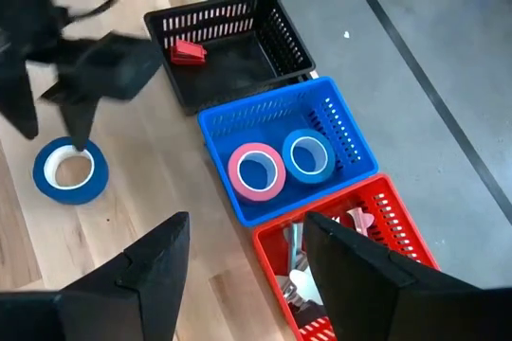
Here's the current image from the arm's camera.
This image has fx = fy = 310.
[INFO] the blue basket located at column 261, row 117 depth from viewpoint: 33.5 centimetres
[INFO] the pink tape roll located at column 259, row 152 depth from viewpoint: 31.5 centimetres
[INFO] the black basket located at column 242, row 28 depth from viewpoint: 37.6 centimetres
[INFO] the blue tape roll located at column 78, row 194 depth from viewpoint: 27.5 centimetres
[INFO] Image-frame vertical shift to point the jaws at the black basket located at column 242, row 28: Up
[INFO] lateral gap from the jaws to the blue tape roll located at column 78, row 194: Left by 14.0 centimetres
